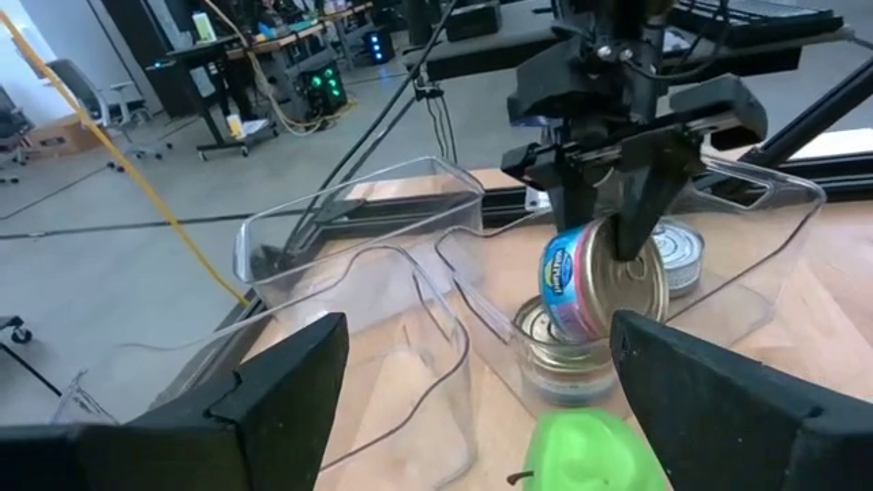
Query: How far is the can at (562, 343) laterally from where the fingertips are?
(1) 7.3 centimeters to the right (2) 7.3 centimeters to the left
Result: 1
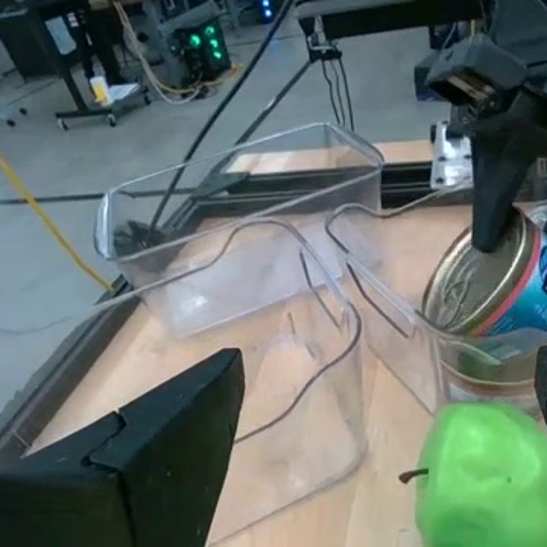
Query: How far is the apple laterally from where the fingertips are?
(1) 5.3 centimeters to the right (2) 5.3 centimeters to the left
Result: 1
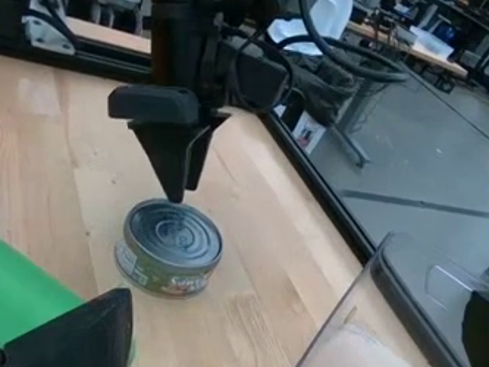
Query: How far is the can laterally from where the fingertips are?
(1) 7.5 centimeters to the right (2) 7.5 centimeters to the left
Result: 2
